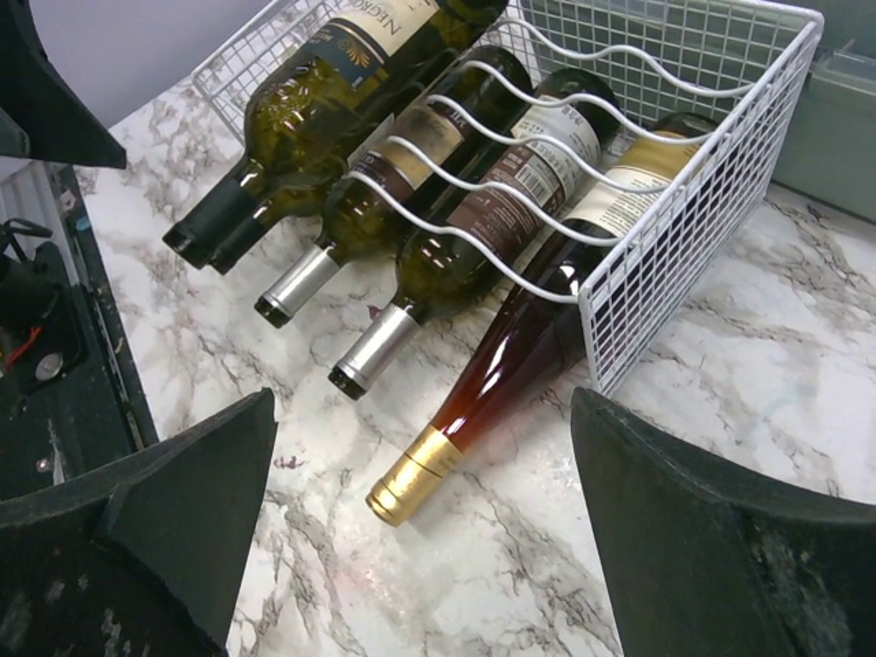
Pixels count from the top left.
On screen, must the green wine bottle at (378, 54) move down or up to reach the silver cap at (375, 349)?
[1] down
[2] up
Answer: 1
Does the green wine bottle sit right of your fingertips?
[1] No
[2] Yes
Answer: 1
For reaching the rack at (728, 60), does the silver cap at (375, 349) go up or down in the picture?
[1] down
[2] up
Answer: 2
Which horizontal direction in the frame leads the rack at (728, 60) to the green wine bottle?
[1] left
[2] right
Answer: 1
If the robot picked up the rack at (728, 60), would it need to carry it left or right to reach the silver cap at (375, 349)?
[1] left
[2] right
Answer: 1
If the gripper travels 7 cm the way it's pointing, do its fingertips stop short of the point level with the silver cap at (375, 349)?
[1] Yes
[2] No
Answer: 1
